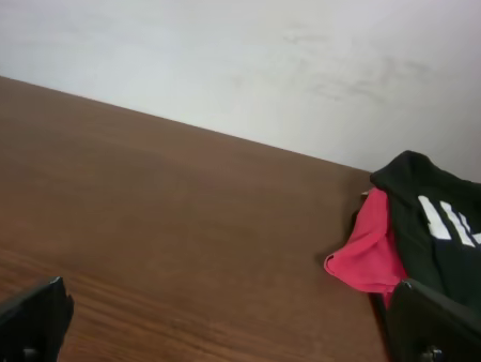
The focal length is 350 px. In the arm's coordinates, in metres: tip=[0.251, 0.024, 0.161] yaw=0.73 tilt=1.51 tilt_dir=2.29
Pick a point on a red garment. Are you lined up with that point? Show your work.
Red garment: pixel (367, 252)
Spot straight below the gripper: below the picture
Gap right in the picture ≈ 0.186 m
Gap up in the picture ≈ 0.228 m
Picture right, in the arm's axes = (cos(yaw), sin(yaw)) = (cos(0.73), sin(0.73)) = (0.745, 0.667)
Picture up, in the arm's axes = (-sin(yaw), cos(yaw)) = (-0.667, 0.745)
Move = gap right * picture right + gap up * picture up = 0.186 * (0.745, 0.667) + 0.228 * (-0.667, 0.745) = (-0.014, 0.294) m
Goal = tip + move = (0.251, 0.024) + (-0.014, 0.294) = (0.237, 0.318) m
Distance to move = sqrt((-0.014)^2 + 0.294^2) = 0.294 m
Lined up (within 0.02 m)? 0.294 >= 0.02, so no
